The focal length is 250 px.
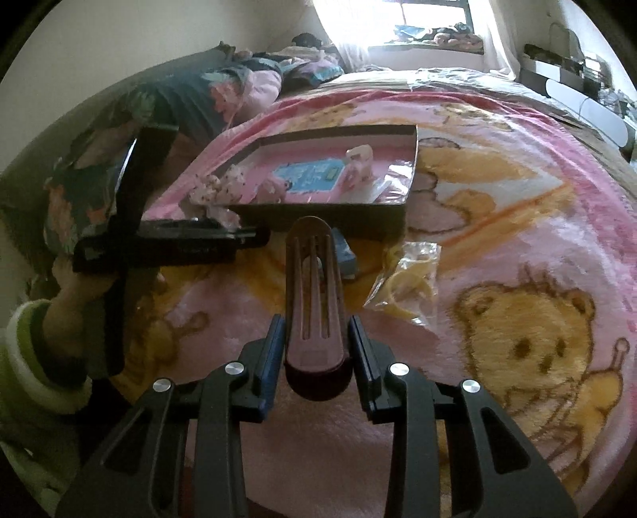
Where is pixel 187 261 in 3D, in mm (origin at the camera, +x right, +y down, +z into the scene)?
(-87, 0, 149)

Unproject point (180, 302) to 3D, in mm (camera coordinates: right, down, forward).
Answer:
(-134, 40, 213)

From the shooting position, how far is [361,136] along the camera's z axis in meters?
0.354

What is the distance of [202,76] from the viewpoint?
0.512 metres

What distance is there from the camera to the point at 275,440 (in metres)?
0.122

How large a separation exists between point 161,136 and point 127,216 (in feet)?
0.194

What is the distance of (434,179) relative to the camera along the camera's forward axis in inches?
10.48

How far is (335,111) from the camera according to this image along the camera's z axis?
1.862 feet

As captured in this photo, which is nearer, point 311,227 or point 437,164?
point 311,227

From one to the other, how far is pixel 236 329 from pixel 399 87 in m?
0.990

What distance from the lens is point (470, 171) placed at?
25.8 centimetres

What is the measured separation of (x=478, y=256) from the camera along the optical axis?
0.173 m

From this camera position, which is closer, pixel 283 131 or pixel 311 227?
pixel 311 227

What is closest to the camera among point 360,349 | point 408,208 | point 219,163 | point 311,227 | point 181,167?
point 360,349

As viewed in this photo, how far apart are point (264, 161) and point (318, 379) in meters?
0.420

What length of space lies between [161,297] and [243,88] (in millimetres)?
688

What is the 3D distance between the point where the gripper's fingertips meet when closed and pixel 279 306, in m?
0.063

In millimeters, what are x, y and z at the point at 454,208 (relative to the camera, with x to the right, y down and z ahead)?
(145, -55, 222)

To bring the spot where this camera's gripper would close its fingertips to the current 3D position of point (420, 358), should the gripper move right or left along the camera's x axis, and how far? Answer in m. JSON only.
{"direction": "right", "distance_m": 0.063}

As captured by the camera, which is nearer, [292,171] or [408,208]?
[408,208]

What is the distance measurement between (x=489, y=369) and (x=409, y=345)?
57 millimetres

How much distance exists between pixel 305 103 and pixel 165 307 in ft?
2.310

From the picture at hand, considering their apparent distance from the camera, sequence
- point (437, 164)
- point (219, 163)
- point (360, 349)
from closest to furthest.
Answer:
point (360, 349), point (437, 164), point (219, 163)

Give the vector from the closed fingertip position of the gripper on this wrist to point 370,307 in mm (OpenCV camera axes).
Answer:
(37, -4, 37)

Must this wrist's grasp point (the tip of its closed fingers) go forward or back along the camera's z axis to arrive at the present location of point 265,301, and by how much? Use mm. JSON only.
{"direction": "forward", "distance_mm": 61}

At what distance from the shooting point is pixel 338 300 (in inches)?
4.66

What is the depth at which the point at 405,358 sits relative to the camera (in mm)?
135
